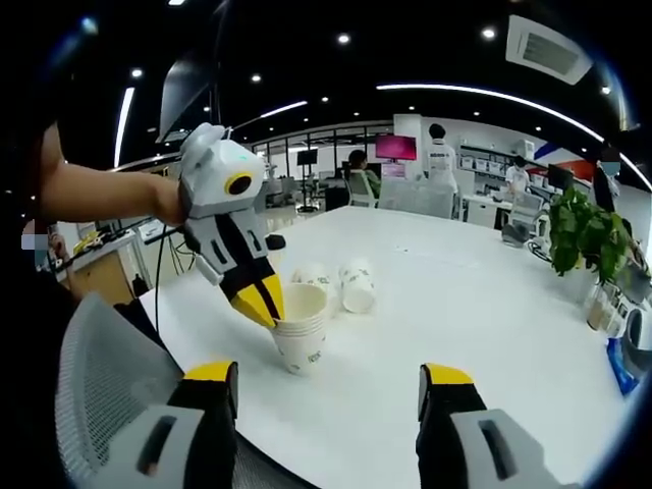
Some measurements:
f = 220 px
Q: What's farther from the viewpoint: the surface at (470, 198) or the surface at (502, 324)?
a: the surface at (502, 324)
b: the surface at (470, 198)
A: b: the surface at (470, 198)
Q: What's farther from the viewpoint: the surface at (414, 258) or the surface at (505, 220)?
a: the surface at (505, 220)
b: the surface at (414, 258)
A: a: the surface at (505, 220)
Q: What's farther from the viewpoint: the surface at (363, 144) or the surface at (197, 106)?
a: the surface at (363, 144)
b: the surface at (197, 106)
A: a: the surface at (363, 144)
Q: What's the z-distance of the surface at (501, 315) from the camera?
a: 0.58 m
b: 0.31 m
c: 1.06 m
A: b: 0.31 m
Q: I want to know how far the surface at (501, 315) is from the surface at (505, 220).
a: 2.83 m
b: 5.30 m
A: a: 2.83 m
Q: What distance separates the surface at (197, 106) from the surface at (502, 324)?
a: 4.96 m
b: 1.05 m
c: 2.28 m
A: a: 4.96 m
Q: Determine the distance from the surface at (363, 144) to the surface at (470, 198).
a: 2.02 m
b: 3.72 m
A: b: 3.72 m
